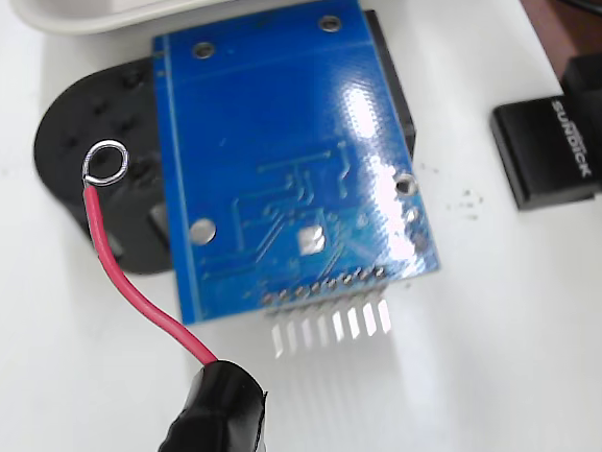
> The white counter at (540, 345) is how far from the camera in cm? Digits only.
29.5
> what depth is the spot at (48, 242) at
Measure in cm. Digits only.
33.2
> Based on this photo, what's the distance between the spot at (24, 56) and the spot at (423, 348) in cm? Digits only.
27.7
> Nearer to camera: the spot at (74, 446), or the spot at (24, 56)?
spot at (74, 446)
